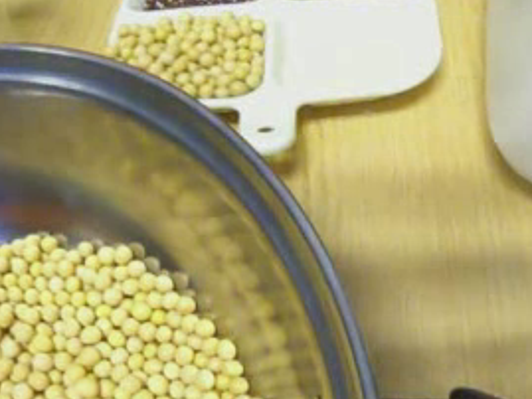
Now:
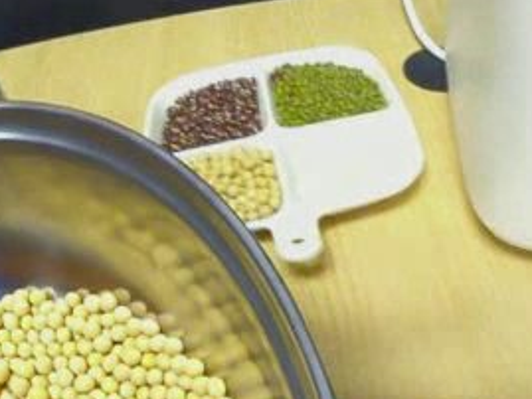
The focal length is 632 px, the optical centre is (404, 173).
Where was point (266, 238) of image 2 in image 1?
[247, 134]
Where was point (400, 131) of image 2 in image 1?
[421, 23]
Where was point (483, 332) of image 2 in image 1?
[469, 281]
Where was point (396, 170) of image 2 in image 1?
[406, 67]
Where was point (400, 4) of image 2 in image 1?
out of view
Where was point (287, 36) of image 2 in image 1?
out of view
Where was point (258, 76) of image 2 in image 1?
out of view
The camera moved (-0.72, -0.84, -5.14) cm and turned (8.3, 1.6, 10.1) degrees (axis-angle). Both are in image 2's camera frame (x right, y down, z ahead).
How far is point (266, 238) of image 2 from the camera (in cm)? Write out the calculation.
Match in image 1: (247, 134)
Lens distortion: too large to triangulate
Depth ~ 27.9 cm
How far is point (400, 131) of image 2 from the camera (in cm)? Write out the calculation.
Match in image 1: (421, 23)
Lens distortion: too large to triangulate
Depth ~ 32.4 cm
